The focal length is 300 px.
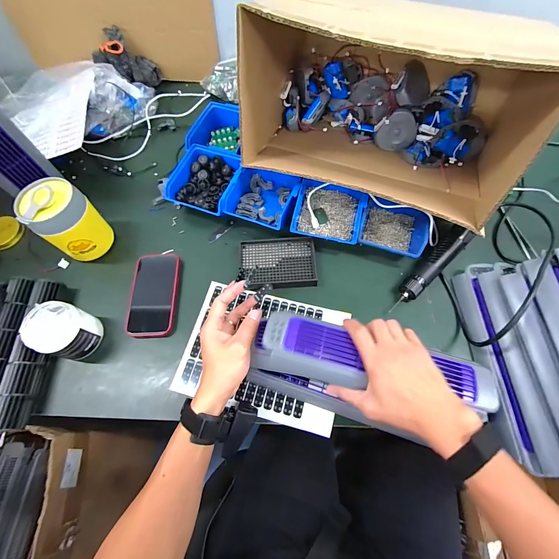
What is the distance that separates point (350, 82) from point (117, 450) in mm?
1033

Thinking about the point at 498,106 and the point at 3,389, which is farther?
the point at 498,106

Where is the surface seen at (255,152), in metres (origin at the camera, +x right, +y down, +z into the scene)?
(-0.044, -0.238, 0.550)

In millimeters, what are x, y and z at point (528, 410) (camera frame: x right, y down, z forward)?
(333, 174, 399)

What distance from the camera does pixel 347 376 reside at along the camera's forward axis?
0.381 metres

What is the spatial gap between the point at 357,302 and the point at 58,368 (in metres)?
0.505

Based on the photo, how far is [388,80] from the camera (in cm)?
58.9

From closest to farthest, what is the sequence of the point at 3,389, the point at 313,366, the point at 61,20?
the point at 313,366, the point at 3,389, the point at 61,20

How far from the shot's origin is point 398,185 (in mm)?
543

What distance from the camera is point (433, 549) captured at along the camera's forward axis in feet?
1.685

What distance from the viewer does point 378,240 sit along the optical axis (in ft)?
1.773

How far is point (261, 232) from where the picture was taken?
1.887ft

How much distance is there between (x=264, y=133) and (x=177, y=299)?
355 millimetres

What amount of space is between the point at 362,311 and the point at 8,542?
122.2cm

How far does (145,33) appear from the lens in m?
0.678

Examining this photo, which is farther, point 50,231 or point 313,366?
point 50,231

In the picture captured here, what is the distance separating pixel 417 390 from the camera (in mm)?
328

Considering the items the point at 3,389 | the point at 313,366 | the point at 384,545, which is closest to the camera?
the point at 313,366

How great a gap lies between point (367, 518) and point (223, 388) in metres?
0.410

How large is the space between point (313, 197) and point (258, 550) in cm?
57.4

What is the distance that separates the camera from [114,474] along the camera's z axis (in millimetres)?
760

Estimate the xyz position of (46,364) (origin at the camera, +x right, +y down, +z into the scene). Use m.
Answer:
(-0.376, 0.137, 0.482)
